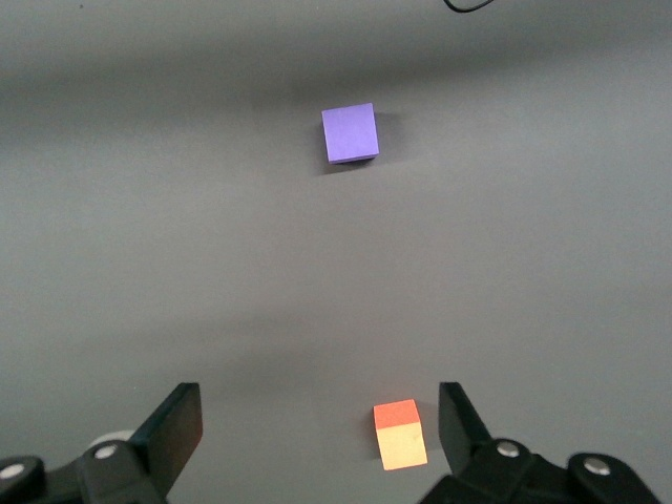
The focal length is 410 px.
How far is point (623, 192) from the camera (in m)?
0.54
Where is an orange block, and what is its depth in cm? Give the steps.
Pixel: (397, 419)
Opposite edges: (378, 439), (421, 431)
Span in the image = sqrt((421 - 378)^2 + (439 - 431)^2) = 44 px
Real span: about 5.8 cm
Distance from the camera = focal length * real span / span in the image = 410 * 5.8 / 44 = 54.0 cm
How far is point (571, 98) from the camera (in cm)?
52.5
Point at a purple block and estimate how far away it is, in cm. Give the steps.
Pixel: (351, 137)
Opposite edges: (346, 107), (354, 160)
Span in the image = sqrt((354 - 346)^2 + (160 - 107)^2) = 54 px
Real span: about 6.2 cm
Distance from the camera = focal length * real span / span in the image = 410 * 6.2 / 54 = 47.1 cm
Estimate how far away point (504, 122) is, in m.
0.53
